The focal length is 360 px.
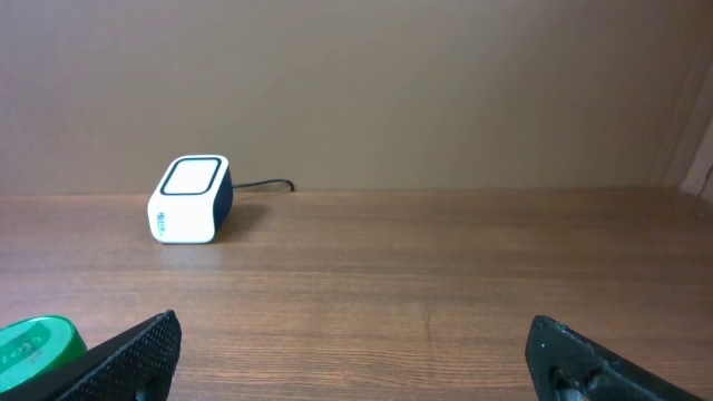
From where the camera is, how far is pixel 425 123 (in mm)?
583

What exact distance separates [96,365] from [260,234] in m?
0.450

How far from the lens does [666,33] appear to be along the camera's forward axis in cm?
51.7

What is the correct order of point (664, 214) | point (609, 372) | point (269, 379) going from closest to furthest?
point (609, 372), point (269, 379), point (664, 214)

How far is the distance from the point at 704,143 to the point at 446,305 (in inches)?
21.75

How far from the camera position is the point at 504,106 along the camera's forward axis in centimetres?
56.7

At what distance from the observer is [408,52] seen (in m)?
0.536

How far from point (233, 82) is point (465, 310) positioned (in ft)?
1.521

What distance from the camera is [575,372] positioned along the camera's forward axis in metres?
0.075

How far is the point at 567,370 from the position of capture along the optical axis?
0.253 ft

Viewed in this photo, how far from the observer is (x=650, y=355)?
1.006ft

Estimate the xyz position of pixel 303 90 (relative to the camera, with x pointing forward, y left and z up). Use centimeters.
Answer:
(56.5, 7.8, 16.9)

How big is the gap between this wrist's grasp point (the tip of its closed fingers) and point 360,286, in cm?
31.2

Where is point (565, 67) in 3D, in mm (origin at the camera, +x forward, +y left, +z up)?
(540, -320, 198)

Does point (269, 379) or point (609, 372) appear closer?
point (609, 372)

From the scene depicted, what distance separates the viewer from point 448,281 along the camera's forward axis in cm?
40.5

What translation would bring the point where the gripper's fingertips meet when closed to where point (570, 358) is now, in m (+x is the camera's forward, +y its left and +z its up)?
(-0.019, -0.046, 0.001)

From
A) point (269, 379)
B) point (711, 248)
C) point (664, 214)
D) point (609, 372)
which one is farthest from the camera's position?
point (664, 214)

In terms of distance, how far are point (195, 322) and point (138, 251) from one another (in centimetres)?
18.4

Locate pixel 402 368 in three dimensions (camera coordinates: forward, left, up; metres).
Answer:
(0.302, -0.042, -0.142)

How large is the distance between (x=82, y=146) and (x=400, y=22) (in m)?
0.565

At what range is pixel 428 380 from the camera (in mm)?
291

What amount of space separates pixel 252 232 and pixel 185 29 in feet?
1.035

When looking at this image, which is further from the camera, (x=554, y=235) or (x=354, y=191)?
(x=354, y=191)

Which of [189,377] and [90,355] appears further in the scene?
[189,377]

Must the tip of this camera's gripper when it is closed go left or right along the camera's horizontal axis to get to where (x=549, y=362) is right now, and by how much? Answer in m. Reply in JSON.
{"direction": "right", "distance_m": 0.046}

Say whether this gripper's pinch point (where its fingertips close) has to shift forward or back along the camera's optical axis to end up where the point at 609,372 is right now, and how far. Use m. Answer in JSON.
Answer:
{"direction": "back", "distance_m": 0.029}
